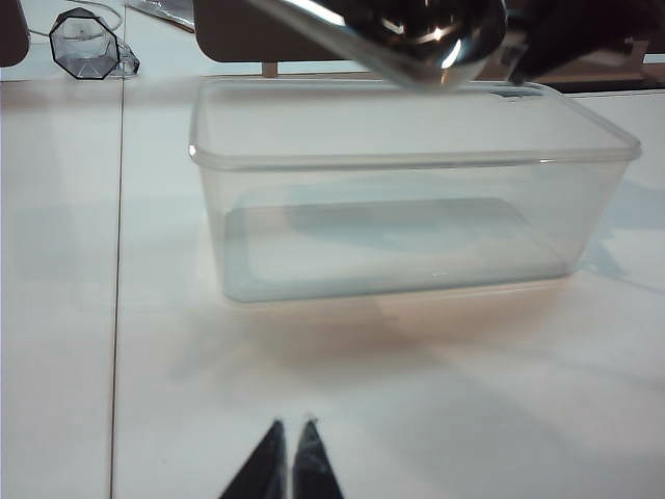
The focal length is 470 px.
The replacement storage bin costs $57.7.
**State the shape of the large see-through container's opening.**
The container's opening is rectangular with rounded corners.

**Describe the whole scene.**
A clear plastic container sits on a white surface, with a shiny metallic object hanging over it from the top of the view. A transparent, faceted cup-like object lies on its side at the upper left, near a thin cable. Dark gripper tips show at the bottom edge.

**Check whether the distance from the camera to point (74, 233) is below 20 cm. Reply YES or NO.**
NO

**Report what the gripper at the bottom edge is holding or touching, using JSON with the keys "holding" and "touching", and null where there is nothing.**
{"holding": null, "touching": null}

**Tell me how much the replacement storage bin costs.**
The replacement storage bin costs $57.7.

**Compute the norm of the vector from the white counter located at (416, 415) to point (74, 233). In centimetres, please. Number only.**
27.8

